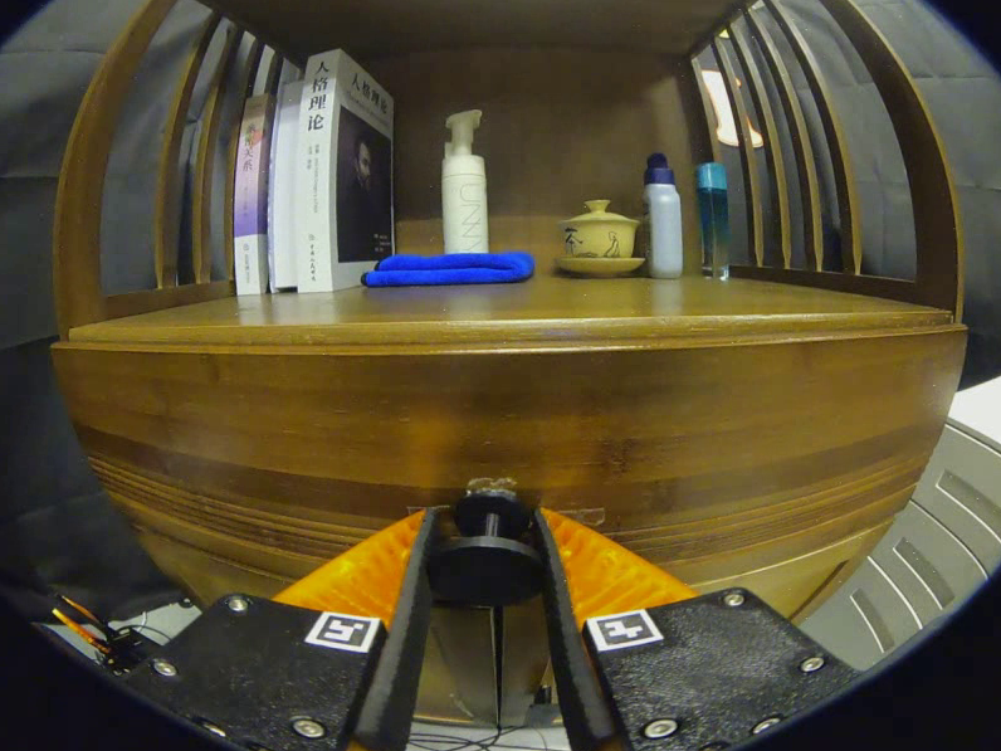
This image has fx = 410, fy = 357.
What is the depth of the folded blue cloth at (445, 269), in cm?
35.6
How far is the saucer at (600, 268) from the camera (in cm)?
37.9
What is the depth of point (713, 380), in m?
0.142
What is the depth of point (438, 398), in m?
0.150
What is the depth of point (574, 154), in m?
0.445
